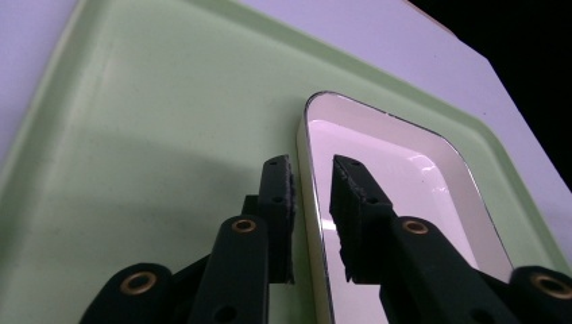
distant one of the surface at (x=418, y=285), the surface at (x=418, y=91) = the surface at (x=418, y=91)
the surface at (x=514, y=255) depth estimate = 239 mm
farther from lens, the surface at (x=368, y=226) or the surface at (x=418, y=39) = the surface at (x=418, y=39)
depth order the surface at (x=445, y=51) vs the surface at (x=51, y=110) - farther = the surface at (x=445, y=51)
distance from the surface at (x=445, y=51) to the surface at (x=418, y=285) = 469 mm
